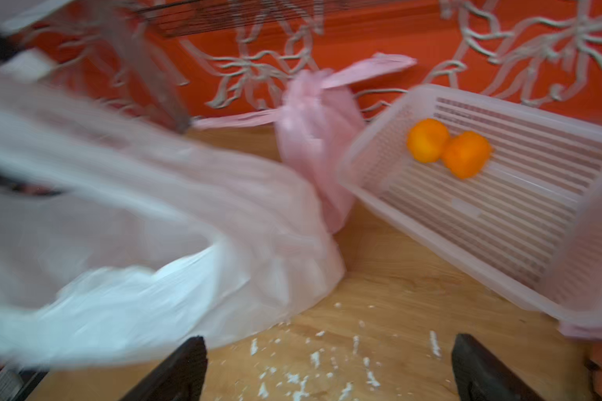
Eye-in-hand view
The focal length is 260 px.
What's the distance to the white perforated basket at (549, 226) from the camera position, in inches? 15.5 in
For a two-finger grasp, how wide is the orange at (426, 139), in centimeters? 6.7 cm
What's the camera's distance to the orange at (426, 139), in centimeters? 46.7 cm
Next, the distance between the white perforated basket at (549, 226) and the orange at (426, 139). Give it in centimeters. 22.1 cm
